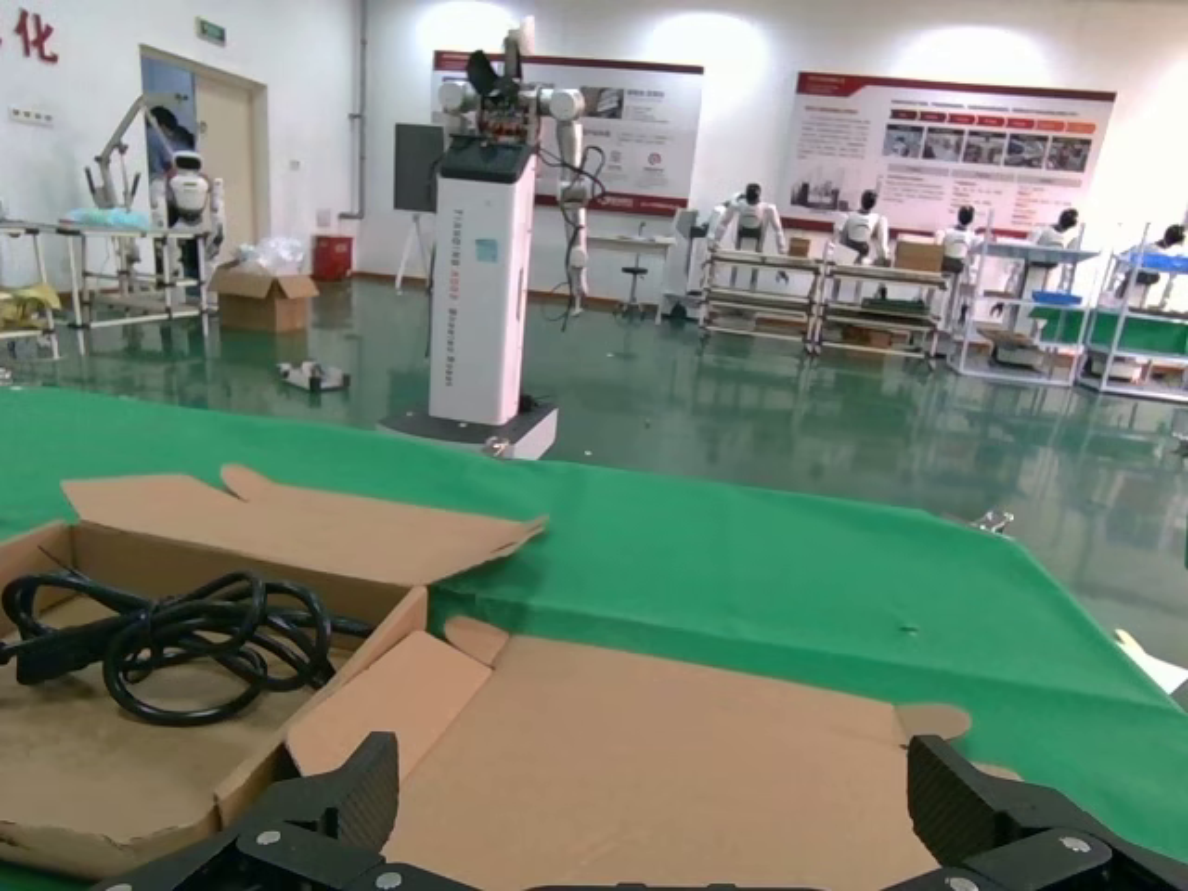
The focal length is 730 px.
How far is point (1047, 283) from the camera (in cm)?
564.3
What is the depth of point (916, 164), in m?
5.988
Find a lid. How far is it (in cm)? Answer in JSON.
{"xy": [390, 542], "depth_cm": 53.7}
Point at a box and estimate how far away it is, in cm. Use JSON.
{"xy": [253, 301], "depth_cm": 510.3}
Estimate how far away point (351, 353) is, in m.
4.704
